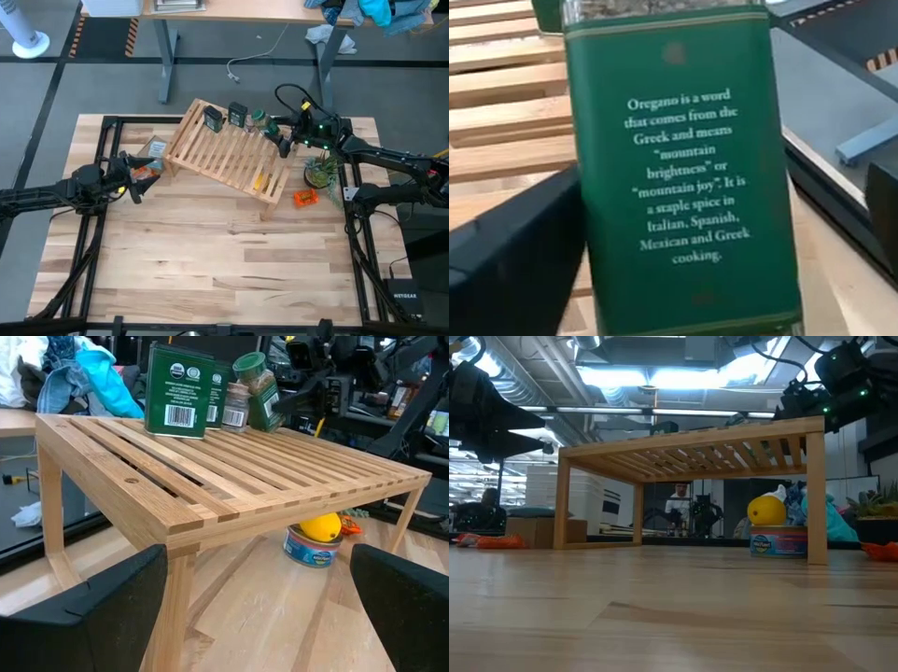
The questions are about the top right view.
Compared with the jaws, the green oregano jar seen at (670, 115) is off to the left.
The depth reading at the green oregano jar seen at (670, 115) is 0.09 meters.
